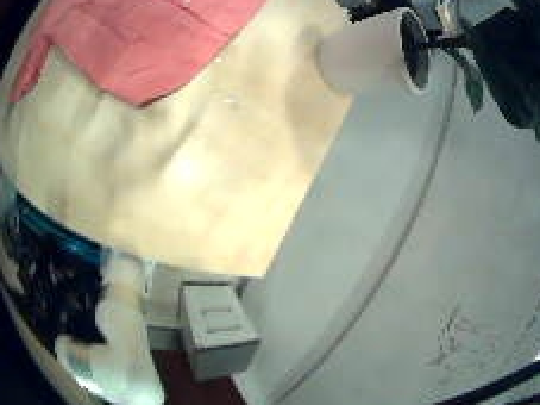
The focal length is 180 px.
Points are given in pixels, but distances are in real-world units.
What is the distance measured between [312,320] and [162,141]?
980 mm

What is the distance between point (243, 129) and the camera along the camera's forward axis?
13.12 inches

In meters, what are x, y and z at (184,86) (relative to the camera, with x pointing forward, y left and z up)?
(0.258, 0.156, 0.190)

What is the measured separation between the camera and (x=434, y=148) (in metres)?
0.531

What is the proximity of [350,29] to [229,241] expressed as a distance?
527 mm

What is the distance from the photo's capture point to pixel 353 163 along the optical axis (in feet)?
2.777

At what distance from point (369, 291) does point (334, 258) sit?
0.231m

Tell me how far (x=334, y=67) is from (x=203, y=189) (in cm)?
37.3

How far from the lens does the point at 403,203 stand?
2.015 feet

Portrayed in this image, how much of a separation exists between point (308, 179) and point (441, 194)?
0.560 m

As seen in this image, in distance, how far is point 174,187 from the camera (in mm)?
319

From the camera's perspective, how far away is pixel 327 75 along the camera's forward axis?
0.333 m

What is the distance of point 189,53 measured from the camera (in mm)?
235

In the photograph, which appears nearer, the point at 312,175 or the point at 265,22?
the point at 265,22

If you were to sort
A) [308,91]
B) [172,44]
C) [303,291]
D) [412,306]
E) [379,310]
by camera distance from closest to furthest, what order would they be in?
[172,44]
[308,91]
[412,306]
[379,310]
[303,291]

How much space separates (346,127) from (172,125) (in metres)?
0.949

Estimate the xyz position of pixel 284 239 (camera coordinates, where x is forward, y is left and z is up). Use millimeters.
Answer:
(1113, -85, -232)

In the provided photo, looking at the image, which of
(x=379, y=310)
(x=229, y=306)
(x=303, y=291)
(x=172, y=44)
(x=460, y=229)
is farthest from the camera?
(x=229, y=306)

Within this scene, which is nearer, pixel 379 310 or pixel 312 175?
pixel 312 175

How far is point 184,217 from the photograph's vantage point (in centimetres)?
34.7

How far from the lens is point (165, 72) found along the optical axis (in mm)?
232

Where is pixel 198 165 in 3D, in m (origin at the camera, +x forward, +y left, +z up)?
(0.324, 0.135, 0.066)

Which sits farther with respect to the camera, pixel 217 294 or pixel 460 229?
pixel 217 294
